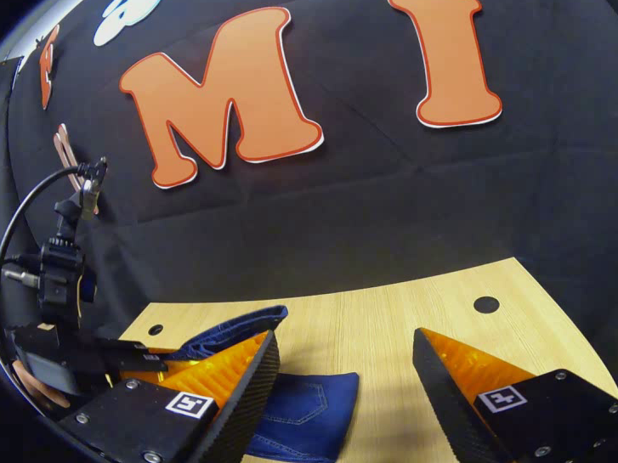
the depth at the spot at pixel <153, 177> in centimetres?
That's 52.0 centimetres.

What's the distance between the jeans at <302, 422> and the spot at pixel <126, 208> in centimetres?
roughly 64.4 centimetres

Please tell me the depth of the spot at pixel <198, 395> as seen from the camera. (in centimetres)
The depth is 7.3 centimetres.

